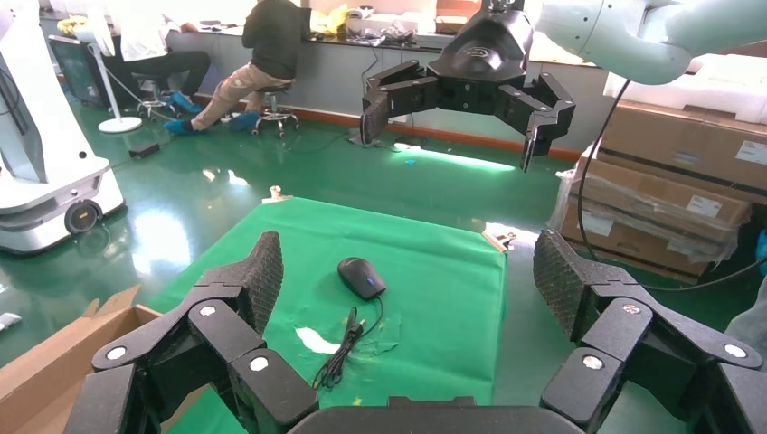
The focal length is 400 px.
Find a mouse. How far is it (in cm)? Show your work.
Location: (362, 278)
Edge pixels: (345, 257), (376, 298)
Size in the image = sqrt((376 - 345)^2 + (298 - 257)^2) = 51 px
Real size: about 9.7 cm
Depth = focal length * real size / size in the image = 400 * 9.7 / 51 = 76.1 cm
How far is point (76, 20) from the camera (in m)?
3.10
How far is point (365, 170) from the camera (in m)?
2.82
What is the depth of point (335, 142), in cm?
325.7
